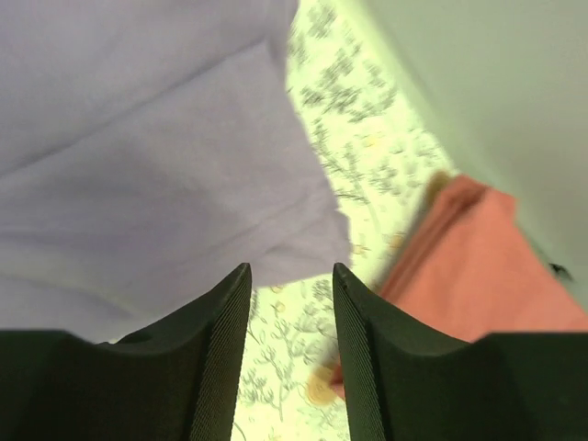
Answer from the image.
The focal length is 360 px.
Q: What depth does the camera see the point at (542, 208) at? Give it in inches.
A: 14.3 in
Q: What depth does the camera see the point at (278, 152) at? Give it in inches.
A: 10.1 in
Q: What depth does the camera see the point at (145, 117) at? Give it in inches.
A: 8.5 in
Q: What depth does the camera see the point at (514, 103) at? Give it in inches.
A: 10.6 in
